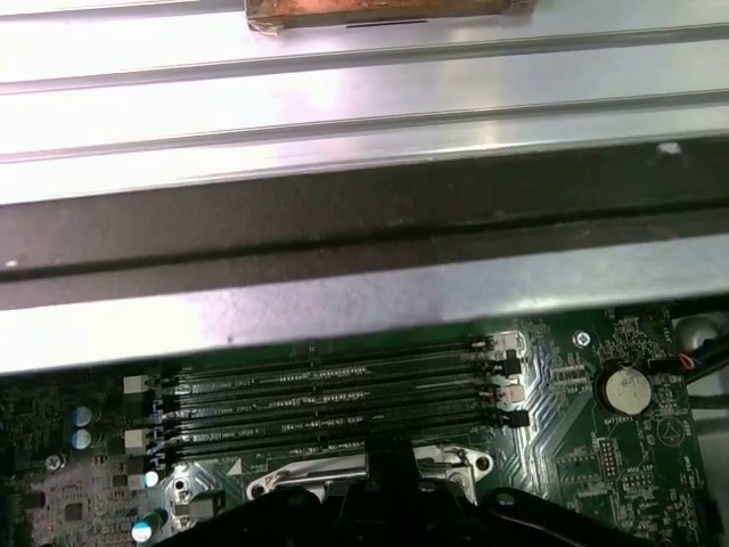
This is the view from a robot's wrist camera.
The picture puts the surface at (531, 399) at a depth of 195 millimeters.
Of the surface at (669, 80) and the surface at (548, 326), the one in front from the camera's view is the surface at (548, 326).
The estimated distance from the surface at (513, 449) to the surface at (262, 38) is 237 millimeters.
